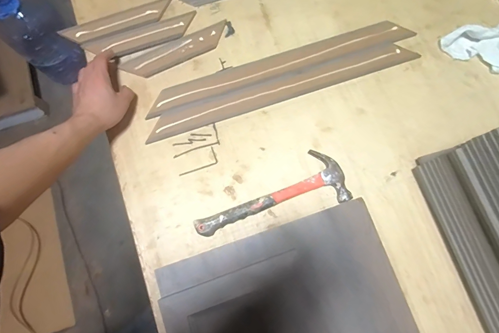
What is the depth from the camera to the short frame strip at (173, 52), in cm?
60.4
